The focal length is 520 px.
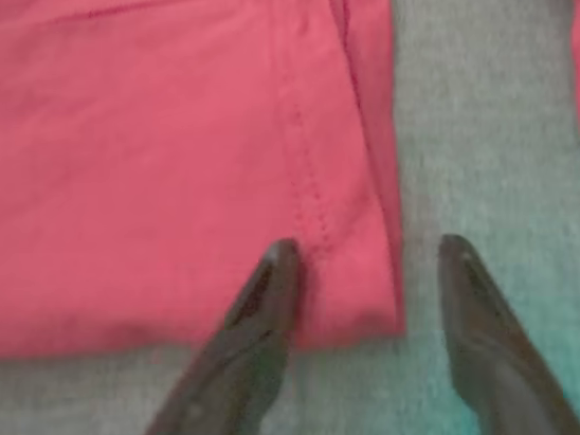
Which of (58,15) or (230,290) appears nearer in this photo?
(230,290)

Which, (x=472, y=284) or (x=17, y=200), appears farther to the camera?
(x=17, y=200)

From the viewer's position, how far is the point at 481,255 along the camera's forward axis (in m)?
0.10

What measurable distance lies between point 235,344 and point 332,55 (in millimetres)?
78

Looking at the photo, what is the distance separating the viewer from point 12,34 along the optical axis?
0.533 feet

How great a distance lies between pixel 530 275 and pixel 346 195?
41mm

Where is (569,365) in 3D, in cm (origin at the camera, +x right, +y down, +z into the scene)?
(5.1, 2.7, 8.9)

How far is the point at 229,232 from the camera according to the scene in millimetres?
117

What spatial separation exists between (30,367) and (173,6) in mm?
103

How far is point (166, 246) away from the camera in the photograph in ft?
0.39

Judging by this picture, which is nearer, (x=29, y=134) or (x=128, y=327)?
(x=128, y=327)

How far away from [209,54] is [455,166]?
7.4 cm

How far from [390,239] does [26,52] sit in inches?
4.71

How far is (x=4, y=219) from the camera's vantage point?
5.22 inches

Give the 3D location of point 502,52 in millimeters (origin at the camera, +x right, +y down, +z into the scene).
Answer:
(52, -41, 121)

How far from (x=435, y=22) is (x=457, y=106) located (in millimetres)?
28

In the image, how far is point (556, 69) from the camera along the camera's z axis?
4.55 inches

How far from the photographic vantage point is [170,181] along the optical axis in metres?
0.13

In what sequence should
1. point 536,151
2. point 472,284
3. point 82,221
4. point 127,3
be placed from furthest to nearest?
point 127,3 > point 82,221 > point 536,151 > point 472,284

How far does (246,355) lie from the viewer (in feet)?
0.27

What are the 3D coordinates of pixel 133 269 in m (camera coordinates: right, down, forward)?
(-0.033, 0.011, 0.118)

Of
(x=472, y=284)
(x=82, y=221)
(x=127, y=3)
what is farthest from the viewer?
(x=127, y=3)

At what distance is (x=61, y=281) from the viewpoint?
120 millimetres
